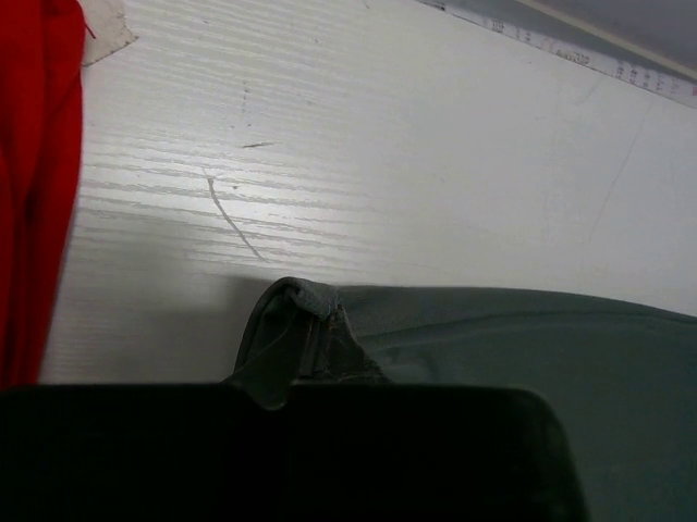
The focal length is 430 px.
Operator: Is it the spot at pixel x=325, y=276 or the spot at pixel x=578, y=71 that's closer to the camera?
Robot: the spot at pixel x=325, y=276
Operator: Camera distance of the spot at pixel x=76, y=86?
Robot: 5.8 inches
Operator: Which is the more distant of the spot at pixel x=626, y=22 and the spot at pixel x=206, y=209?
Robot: the spot at pixel x=626, y=22
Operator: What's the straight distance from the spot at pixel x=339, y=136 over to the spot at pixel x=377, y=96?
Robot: 1.1 inches
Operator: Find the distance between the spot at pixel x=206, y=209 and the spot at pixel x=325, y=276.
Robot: 2.3 inches
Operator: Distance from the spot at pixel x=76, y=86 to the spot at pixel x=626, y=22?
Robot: 11.5 inches
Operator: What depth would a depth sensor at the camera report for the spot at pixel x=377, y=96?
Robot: 7.7 inches
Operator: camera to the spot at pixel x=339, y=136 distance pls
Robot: 7.5 inches
